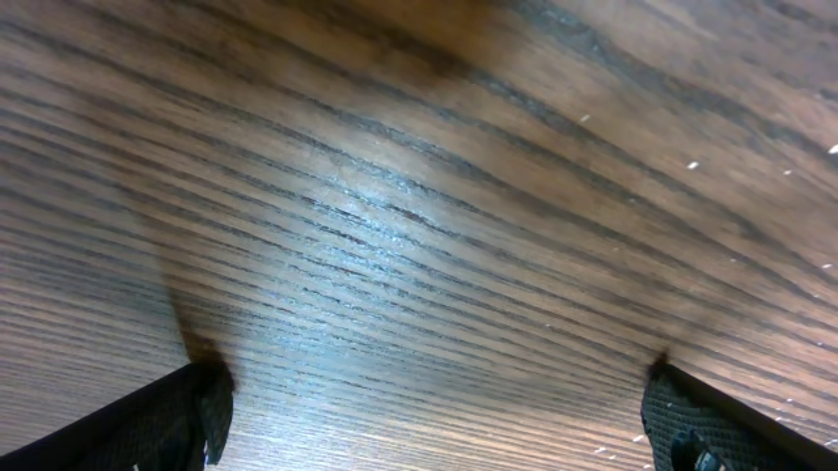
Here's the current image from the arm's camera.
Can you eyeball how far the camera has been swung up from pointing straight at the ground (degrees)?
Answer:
Approximately 39 deg
